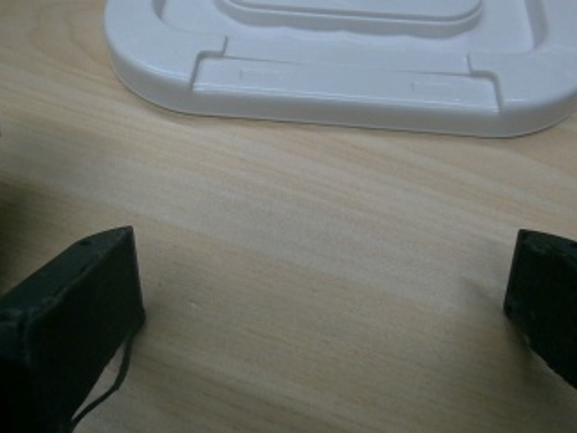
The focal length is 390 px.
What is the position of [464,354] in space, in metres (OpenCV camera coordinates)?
(0.043, 0.033, 0.094)

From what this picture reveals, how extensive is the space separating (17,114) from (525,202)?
0.533 ft

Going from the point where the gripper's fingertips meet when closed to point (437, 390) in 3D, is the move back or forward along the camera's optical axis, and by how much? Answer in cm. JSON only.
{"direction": "back", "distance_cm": 2.2}

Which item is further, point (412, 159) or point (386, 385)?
point (412, 159)

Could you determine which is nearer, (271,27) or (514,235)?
(514,235)

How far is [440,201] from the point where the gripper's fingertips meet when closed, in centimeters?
3.8

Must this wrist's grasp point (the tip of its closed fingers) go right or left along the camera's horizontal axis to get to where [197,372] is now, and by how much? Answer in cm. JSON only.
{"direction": "left", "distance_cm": 3.0}

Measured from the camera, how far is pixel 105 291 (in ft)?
0.233

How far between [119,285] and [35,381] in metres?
0.024

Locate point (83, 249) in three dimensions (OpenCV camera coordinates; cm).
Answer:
(-3.8, 0.6, 7.3)

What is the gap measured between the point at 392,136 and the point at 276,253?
0.178 feet

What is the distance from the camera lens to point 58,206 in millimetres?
112

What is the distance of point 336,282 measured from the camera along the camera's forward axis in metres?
0.103

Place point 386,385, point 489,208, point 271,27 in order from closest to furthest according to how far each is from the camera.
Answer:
point 386,385 → point 489,208 → point 271,27

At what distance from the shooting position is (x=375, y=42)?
137mm

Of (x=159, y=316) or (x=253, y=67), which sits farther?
(x=253, y=67)

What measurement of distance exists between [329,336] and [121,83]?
4.27 inches

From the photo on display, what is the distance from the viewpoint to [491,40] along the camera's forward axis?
138 millimetres

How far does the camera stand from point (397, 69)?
0.429 ft

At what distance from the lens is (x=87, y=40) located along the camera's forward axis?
14.5 cm

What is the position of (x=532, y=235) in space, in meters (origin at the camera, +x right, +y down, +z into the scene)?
(0.050, 0.004, 0.079)

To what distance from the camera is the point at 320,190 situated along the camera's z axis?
11.6 cm

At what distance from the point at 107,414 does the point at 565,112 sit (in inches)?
6.08

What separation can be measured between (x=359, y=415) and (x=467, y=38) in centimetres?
12.8

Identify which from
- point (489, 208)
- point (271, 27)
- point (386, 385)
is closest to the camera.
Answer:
point (386, 385)

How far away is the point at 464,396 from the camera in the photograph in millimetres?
90

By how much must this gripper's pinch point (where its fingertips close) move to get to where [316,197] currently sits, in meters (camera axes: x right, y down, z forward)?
(0.000, -0.012, 0.002)
